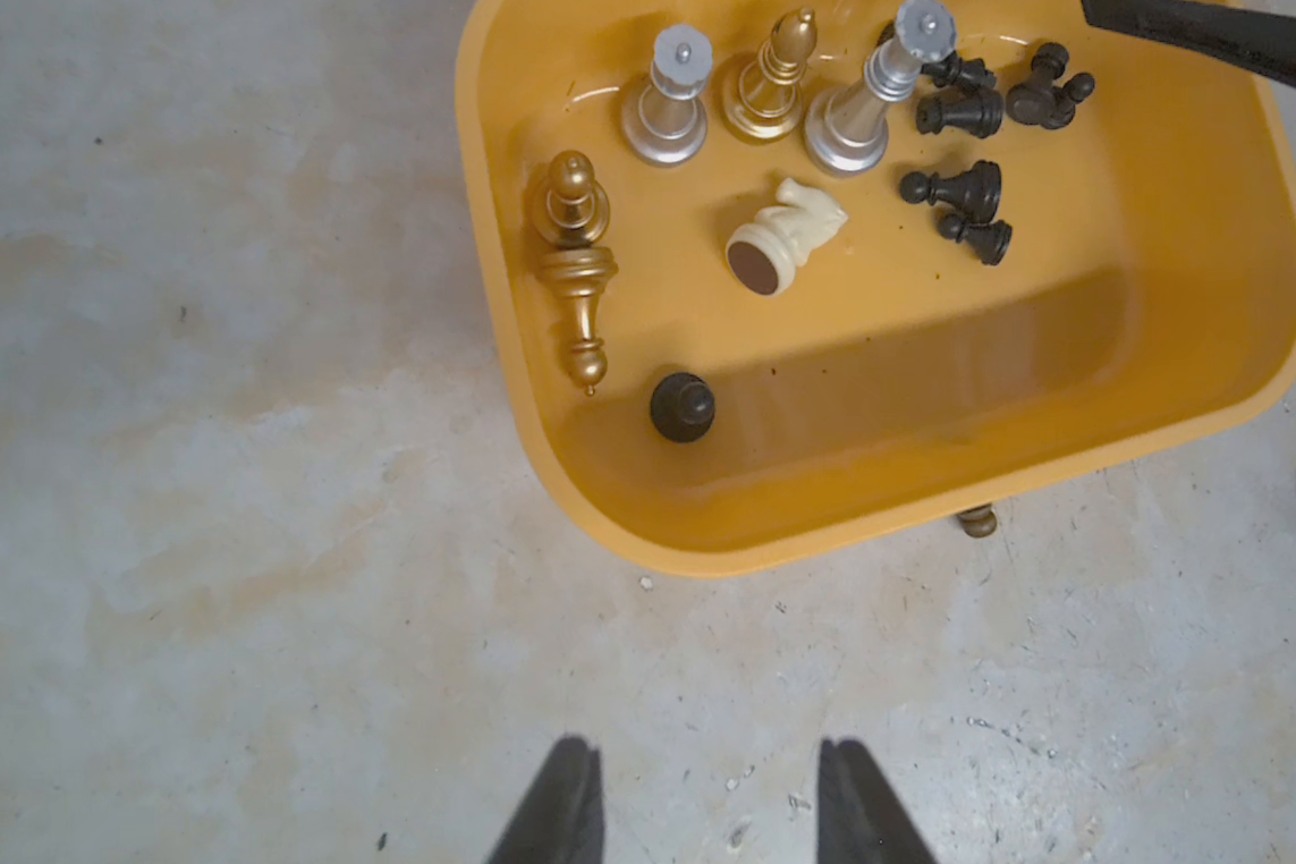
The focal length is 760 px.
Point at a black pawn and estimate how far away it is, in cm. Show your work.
Pixel: (968, 193)
Edges: (899, 192), (1000, 192)
Size in pixels = 1000 − 899 = 101 px
Real size ≈ 3.3 cm
Distance = focal length × real size ÷ size in pixels = 760 × 3.3 ÷ 101 = 24.8 cm
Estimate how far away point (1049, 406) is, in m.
0.270
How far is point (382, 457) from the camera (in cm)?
23.0
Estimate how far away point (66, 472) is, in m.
0.213
